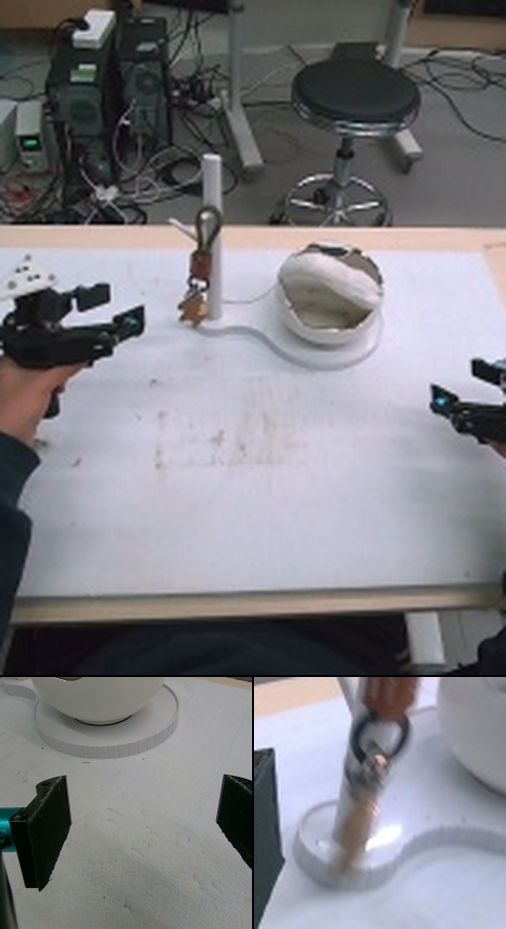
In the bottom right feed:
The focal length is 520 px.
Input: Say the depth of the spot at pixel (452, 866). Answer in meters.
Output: 0.297 m
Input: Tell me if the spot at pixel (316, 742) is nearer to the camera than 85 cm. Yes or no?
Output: yes
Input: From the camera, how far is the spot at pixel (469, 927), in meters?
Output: 0.264 m
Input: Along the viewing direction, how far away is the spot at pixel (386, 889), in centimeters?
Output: 27.4 cm
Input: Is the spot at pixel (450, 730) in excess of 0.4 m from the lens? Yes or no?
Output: no
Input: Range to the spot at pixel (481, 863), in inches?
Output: 11.9 in
